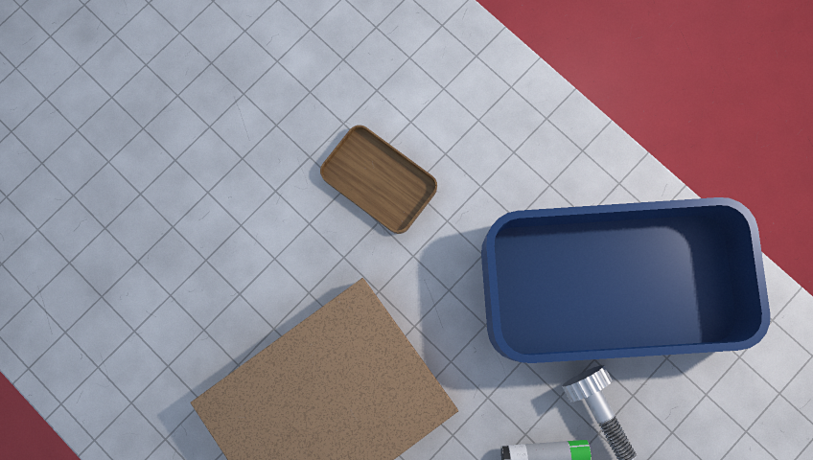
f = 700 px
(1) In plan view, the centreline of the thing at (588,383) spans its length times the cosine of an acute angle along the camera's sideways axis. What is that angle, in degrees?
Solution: 63
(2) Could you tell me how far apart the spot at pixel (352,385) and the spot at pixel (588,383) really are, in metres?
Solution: 0.188
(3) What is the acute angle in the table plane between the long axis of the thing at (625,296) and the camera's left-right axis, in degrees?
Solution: 4
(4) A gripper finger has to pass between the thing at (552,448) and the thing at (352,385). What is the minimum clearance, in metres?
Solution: 0.046
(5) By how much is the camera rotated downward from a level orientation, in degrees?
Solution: 81
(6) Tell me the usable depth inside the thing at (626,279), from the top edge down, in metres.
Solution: 0.047
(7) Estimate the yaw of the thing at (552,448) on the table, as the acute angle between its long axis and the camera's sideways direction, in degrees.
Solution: 4
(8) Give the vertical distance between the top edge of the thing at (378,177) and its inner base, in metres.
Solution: 0.008
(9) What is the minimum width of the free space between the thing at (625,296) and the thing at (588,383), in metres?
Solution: 0.006
